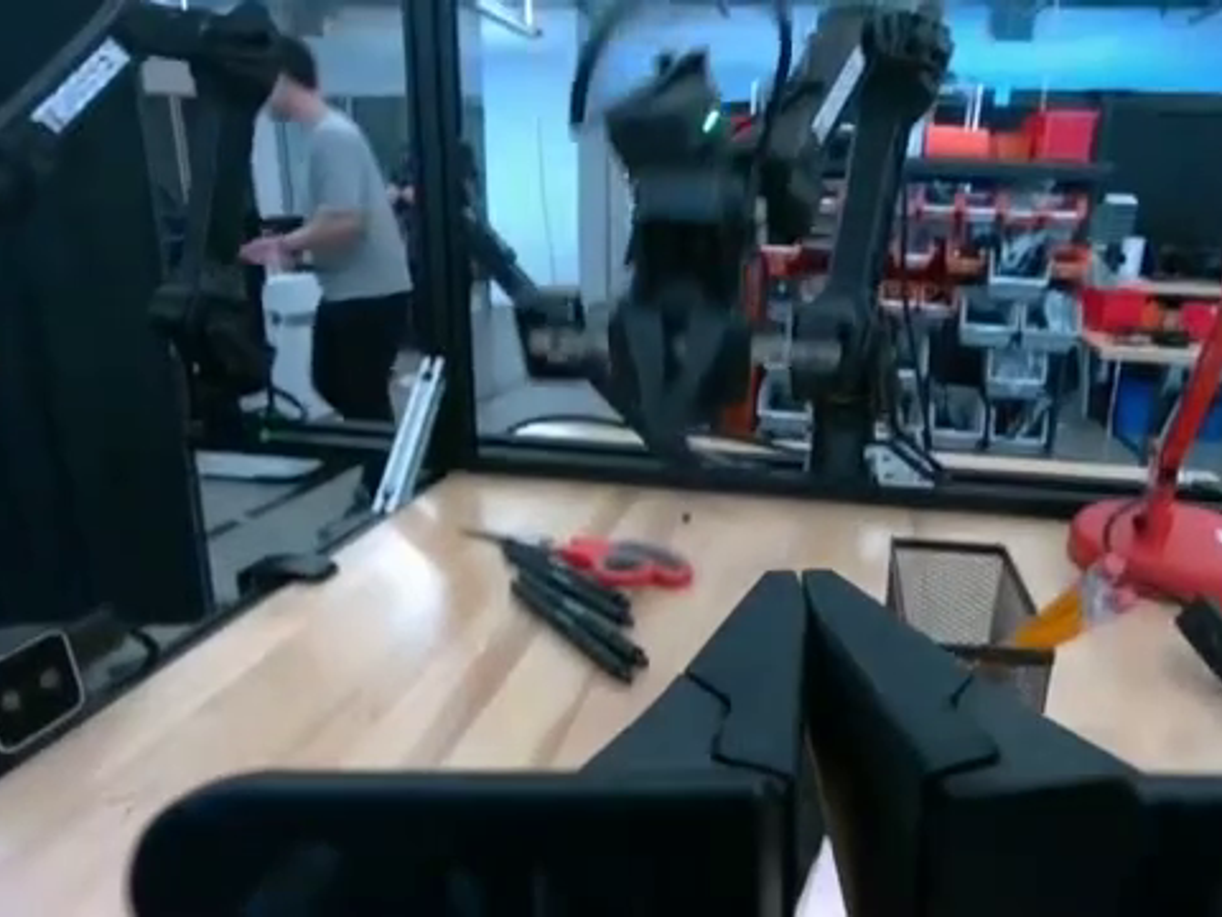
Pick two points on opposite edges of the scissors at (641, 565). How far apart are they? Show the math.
Physical span: about 9.4 cm
Edges: (560, 557), (692, 571)
Span in the image = sqrt((692 - 560)^2 + (571 - 557)^2) = 133 px
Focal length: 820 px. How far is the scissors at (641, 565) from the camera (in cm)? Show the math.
Depth = focal length * physical span / span in the image = 820 * 9.4 / 133 = 58.0 cm
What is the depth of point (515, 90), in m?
4.65
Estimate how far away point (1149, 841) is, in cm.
3.4
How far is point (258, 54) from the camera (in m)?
0.70
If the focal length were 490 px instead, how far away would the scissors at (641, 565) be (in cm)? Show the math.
Depth = focal length * physical span / span in the image = 490 * 9.4 / 133 = 34.6 cm
